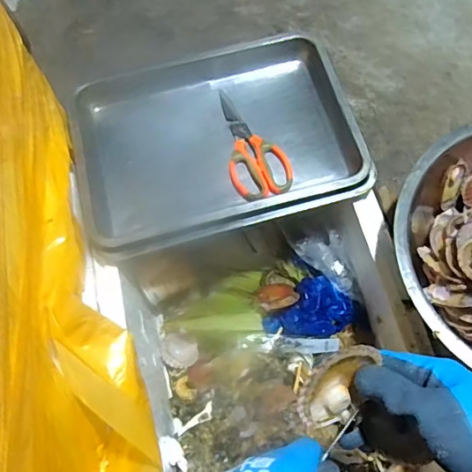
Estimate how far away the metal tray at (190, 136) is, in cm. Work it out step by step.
Endpoints: (78, 179), (348, 106)
True size ≈ 40.3 cm
Size in pixels = √((348 - 78)² + (179 - 106)²) = 280 px
Focal length ≈ 510 px
Depth = focal length × true size / size in pixels = 510 × 40.3 / 280 = 73.4 cm
